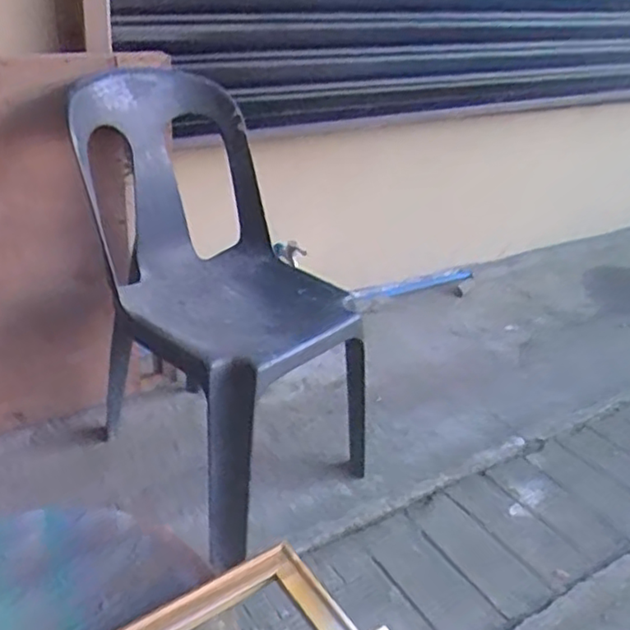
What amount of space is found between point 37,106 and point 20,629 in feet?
3.030

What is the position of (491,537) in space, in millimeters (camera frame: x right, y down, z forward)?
(357, 450, 1331)

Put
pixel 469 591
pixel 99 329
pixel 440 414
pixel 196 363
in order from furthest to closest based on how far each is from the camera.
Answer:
pixel 440 414, pixel 99 329, pixel 469 591, pixel 196 363

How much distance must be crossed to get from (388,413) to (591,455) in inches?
18.60

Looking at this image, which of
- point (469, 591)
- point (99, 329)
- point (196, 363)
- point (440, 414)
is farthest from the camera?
point (440, 414)

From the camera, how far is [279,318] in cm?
119.0

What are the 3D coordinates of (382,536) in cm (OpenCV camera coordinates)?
(13.0, 42.9, 127.5)

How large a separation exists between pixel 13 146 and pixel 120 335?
1.364ft

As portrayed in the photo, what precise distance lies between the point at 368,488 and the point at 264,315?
45.7 centimetres

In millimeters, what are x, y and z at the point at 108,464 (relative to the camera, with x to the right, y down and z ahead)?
(-444, 320, 1411)

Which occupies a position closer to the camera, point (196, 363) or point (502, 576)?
point (196, 363)

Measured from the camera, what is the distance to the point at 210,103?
1.289 metres

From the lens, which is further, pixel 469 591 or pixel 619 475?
pixel 619 475

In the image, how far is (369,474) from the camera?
141.4 cm

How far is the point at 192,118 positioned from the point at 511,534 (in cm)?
105.4

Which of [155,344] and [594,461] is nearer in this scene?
[155,344]

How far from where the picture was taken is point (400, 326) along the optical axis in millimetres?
1968

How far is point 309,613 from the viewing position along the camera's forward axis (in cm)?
61.8

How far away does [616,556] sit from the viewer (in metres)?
1.307

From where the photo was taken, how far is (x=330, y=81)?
1725 millimetres

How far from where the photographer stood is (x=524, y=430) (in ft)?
5.157

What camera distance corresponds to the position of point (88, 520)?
701 millimetres

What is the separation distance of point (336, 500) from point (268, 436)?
0.785 feet
